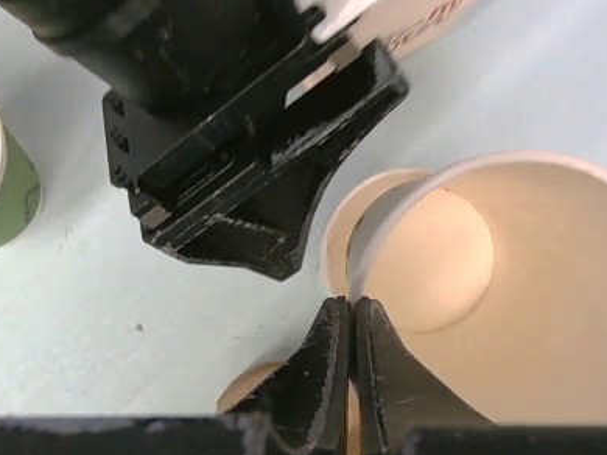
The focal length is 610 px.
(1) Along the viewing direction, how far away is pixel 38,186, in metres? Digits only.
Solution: 0.351
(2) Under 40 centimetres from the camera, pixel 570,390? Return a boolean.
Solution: true
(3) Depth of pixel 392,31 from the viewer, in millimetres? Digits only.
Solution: 335
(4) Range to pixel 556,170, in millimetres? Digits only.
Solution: 150
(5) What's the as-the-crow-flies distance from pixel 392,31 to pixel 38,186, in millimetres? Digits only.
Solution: 214
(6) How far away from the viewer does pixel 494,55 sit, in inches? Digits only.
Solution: 16.3
